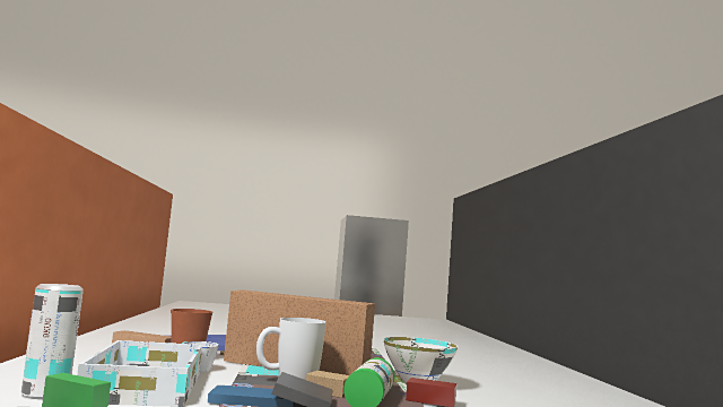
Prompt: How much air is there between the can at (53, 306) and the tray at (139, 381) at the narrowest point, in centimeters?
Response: 1.6

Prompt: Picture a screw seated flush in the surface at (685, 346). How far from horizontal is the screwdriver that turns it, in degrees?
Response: 0

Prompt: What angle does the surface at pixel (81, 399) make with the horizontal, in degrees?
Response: 90

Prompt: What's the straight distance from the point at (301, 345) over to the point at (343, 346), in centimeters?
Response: 10.4

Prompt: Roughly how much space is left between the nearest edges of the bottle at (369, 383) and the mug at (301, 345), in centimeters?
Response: 6.8

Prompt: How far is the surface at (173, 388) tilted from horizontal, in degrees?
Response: 90

